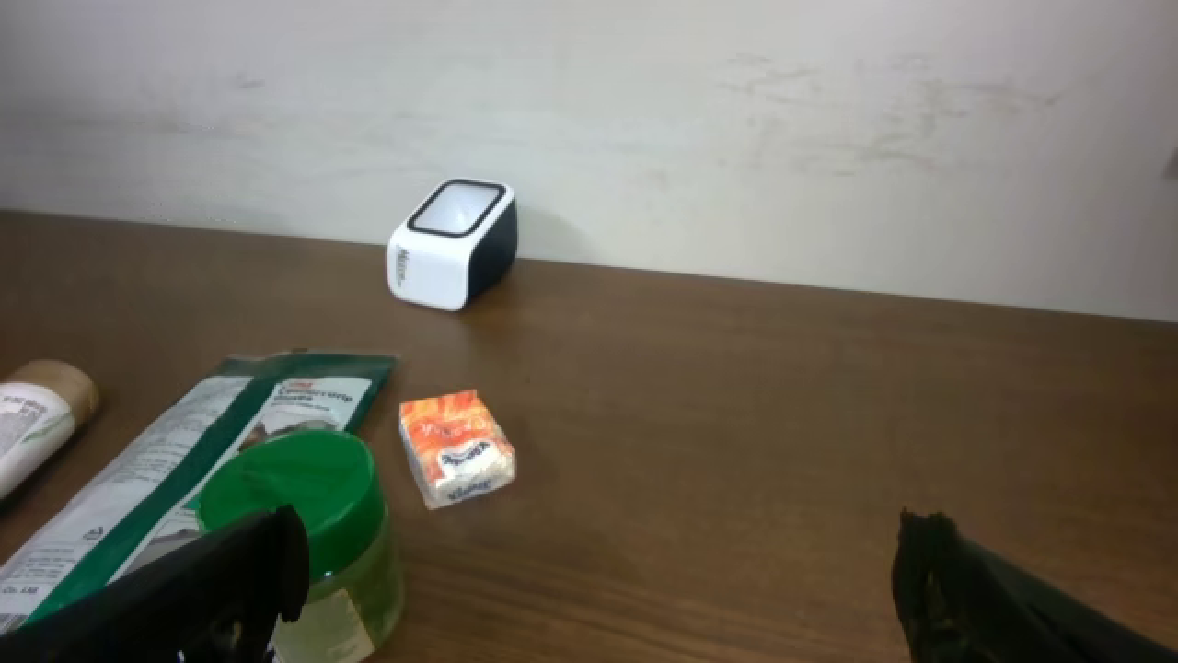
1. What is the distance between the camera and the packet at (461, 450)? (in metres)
0.338 m
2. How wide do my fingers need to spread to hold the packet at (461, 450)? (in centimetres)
5.3 cm
